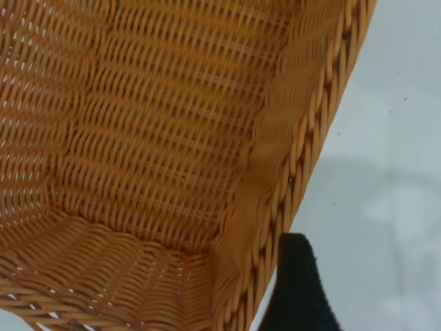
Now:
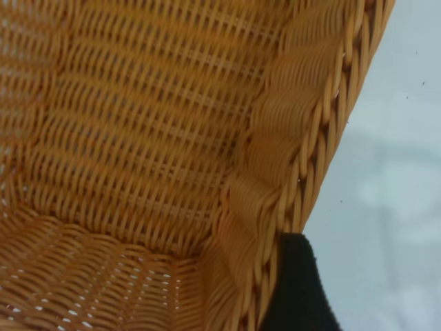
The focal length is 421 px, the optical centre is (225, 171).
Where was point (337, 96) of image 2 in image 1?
[320, 109]
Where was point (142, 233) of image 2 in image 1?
[158, 231]
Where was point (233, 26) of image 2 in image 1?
[237, 51]
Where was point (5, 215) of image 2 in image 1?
[40, 215]
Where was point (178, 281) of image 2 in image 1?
[190, 273]
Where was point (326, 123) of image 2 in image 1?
[311, 131]
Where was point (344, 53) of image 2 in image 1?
[326, 73]
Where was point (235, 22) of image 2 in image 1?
[238, 47]
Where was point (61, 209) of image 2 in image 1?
[88, 210]
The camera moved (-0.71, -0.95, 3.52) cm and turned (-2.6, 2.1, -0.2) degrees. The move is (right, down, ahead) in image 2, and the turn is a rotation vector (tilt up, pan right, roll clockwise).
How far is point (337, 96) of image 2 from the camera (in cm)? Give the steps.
Same point in image 1: (320, 109)
Lens distortion: small
Corrected for the turn = (320, 109) rotated by (2.6, -2.1, 0.2) degrees = (305, 90)
Shift in x = 305 - 337 = -32 px
Pixels from centre = 305 - 225 = 80 px
Depth = (focal length * move right - pixels from centre * move ahead) / shift = (421 * (-0.71) - 80 * 3.52) / (-32) = (-298.91 - 281.6) / (-32) = -580.51 / (-32) = 18.1 cm
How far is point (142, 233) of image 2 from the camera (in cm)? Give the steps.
Same point in image 1: (158, 231)
Lens distortion: small
Corrected for the turn = (158, 231) rotated by (2.6, -2.1, 0.2) degrees = (142, 212)
Shift in y = 212 - 233 = -21 px
Pixels from centre = 212 - 171 = 41 px
Depth = (focal length * move down - pixels from centre * move ahead) / shift = (421 * (-0.95) - 41 * 3.52) / (-21) = (-399.95 - 144.32) / (-21) = -544.27 / (-21) = 25.9 cm
